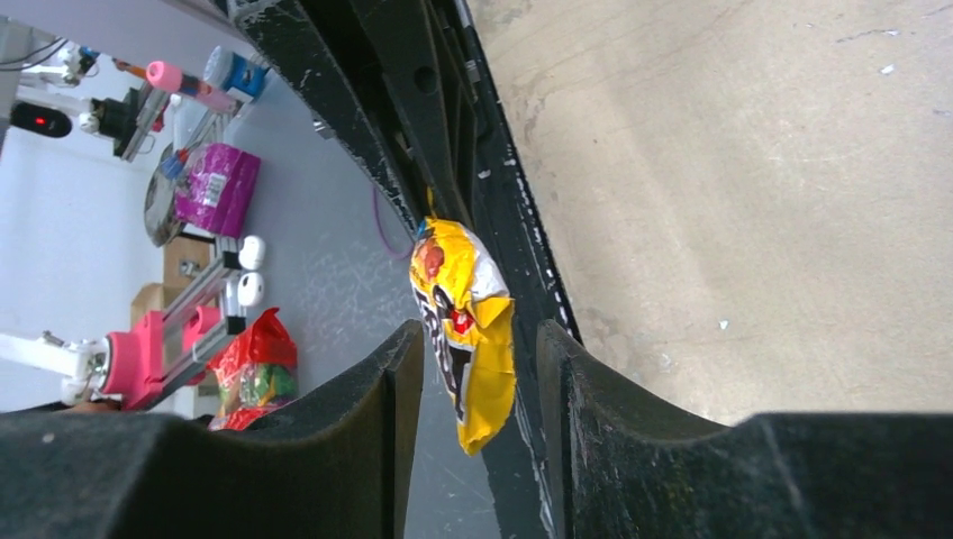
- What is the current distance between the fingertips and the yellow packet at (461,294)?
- 0.5 in
